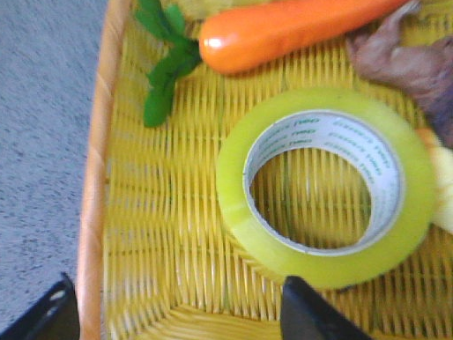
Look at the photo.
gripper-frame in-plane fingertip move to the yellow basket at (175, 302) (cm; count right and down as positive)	(+0.2, +8.8)
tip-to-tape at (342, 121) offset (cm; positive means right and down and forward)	(+9.6, -2.2, +14.2)
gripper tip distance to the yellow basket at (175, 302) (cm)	15.6
